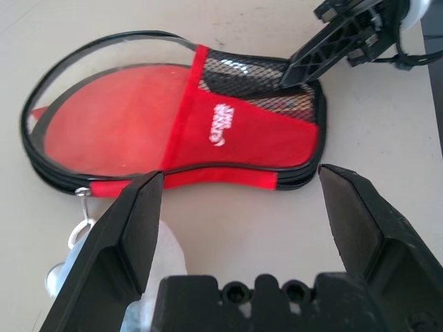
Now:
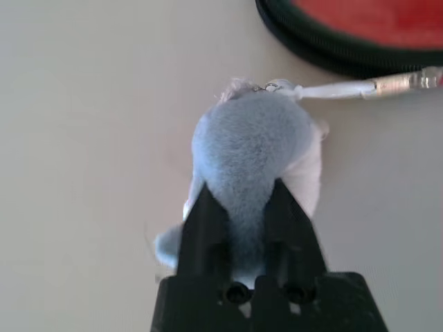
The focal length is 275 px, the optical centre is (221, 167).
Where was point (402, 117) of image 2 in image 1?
[243, 206]
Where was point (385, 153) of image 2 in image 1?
[234, 230]
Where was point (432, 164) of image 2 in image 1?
[261, 235]
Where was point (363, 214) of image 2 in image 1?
[220, 274]
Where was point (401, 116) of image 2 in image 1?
[242, 205]
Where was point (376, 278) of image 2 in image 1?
hidden
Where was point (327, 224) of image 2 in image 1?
hidden
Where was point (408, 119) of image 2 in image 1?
[247, 207]
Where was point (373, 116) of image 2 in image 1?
[226, 206]
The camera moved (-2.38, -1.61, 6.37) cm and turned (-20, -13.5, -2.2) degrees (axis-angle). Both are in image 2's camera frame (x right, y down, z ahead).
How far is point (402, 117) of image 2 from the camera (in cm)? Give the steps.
In image 1: (243, 206)
Lens distortion: small
Without the rotation = (243, 206) rotated by (20, 13.5, 2.2) degrees = (312, 110)
Disparity in x = 312 − 402 = -90 px
Pixels from centre = 312 − 221 = 91 px
Depth = (focal length × move right − pixels from centre × move ahead) / disparity = (275 × (-2.38) − 91 × 6.37) / (-90) = (-654.5 − 579.67) / (-90) = -1234.17 / (-90) = 13.7 cm
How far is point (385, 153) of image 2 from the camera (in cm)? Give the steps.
In image 1: (234, 230)
Lens distortion: small
Without the rotation = (234, 230) rotated by (20, 13.5, 2.2) degrees = (300, 135)
Disparity in x = 300 − 385 = -85 px
Pixels from centre = 300 − 221 = 79 px
Depth = (focal length × move right − pixels from centre × move ahead) / disparity = (275 × (-2.38) − 79 × 6.37) / (-85) = (-654.5 − 503.23) / (-85) = -1157.73 / (-85) = 13.6 cm
